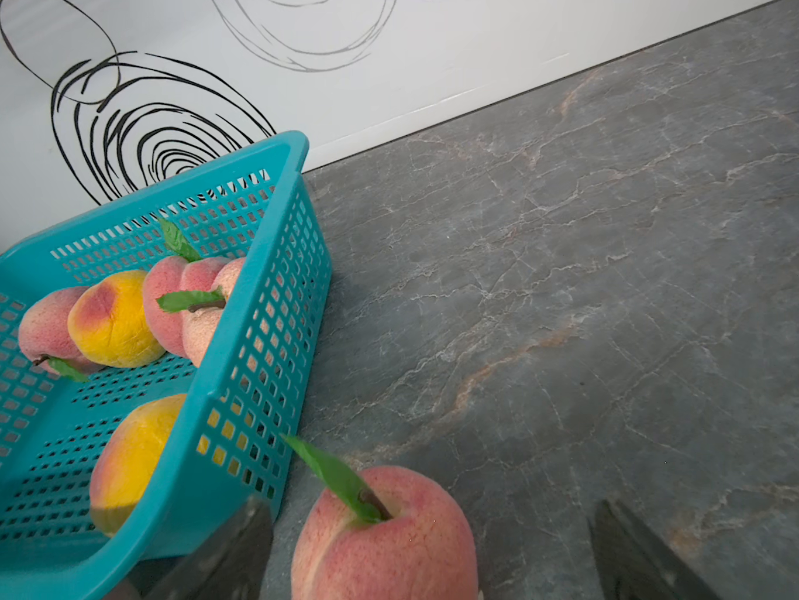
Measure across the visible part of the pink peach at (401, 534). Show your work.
Actual span ≈ 6.6 cm
Edges: (300, 534), (472, 534)
Apparent span = 472 - 300 = 172 px
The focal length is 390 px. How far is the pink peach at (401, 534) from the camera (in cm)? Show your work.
Distance = focal length · actual span / apparent span = 390 · 6.6 / 172 = 15.0 cm
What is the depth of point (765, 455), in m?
0.165
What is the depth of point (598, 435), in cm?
19.2
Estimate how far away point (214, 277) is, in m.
0.302
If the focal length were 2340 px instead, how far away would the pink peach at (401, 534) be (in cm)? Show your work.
Distance = focal length · actual span / apparent span = 2340 · 6.6 / 172 = 89.8 cm
